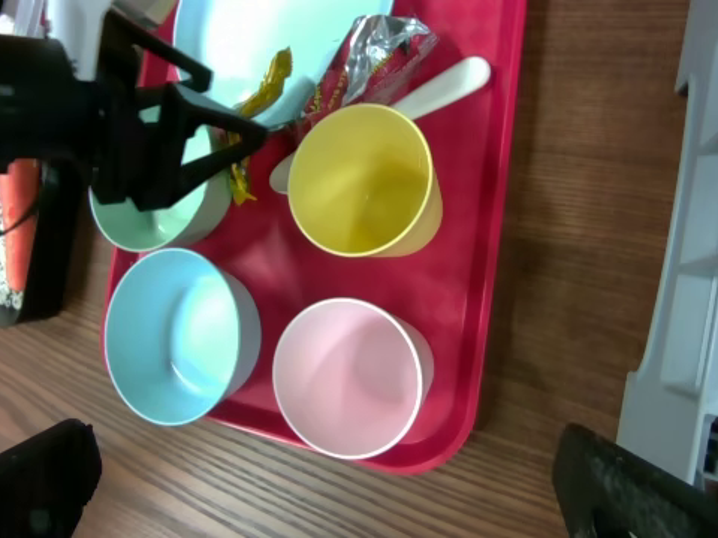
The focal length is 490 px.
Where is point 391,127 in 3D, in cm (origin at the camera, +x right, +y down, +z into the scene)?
(1.6, -7.3, 25.0)

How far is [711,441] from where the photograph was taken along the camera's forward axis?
9.53 inches

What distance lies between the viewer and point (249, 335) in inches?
12.64

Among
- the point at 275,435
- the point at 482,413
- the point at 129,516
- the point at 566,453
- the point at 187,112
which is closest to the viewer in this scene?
the point at 566,453

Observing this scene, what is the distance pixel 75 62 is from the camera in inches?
8.65

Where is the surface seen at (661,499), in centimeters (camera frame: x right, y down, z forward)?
(4.1, 3.1, 6.9)

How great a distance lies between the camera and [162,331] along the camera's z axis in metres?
0.369

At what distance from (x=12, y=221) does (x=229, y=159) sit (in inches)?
11.12

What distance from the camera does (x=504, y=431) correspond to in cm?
28.7

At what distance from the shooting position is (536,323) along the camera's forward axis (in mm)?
286

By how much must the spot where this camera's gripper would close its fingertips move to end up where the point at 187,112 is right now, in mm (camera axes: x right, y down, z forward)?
(-74, -110, 131)

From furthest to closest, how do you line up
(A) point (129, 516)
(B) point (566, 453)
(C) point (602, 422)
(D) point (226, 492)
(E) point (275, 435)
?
(A) point (129, 516), (D) point (226, 492), (E) point (275, 435), (C) point (602, 422), (B) point (566, 453)

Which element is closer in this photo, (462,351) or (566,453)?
(566,453)

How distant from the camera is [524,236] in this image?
0.962ft

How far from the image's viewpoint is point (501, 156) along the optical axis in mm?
286

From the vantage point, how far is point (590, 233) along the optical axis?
11.08 inches

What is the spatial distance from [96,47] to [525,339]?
0.913ft

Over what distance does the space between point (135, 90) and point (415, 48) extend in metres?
0.172

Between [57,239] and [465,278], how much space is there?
1.149ft

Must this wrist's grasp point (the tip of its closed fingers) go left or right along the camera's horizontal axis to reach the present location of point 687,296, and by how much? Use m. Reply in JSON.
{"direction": "right", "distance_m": 0.140}

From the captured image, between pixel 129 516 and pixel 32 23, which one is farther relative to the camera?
pixel 129 516

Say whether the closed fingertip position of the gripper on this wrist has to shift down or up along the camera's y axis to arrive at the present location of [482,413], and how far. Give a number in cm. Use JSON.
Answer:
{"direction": "down", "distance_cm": 5.0}

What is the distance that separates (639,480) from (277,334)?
0.942 ft

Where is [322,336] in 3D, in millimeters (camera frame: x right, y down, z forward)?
(-21, 38, 269)

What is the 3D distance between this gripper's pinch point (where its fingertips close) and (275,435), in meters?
0.242

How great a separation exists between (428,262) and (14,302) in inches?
15.85

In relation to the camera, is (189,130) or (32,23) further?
(32,23)
